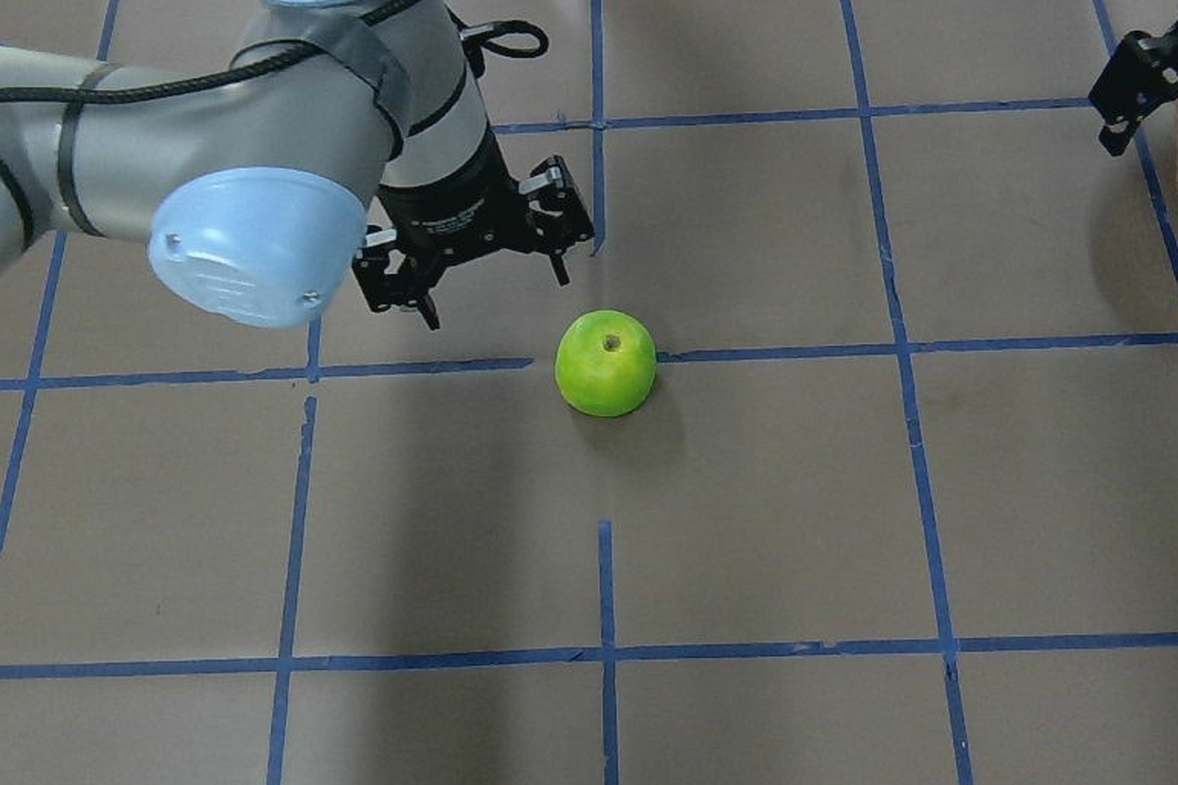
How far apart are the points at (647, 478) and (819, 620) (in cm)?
16.6
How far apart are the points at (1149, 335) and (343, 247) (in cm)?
70.6
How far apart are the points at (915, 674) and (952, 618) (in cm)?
5.0
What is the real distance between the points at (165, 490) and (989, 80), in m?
0.807
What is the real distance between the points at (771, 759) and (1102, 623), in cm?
26.1
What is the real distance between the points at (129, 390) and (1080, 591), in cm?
77.0
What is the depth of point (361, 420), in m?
0.874
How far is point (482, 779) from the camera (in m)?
0.754
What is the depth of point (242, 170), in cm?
40.9
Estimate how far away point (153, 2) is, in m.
1.081
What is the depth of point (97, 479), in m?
0.864
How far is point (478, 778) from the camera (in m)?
0.755
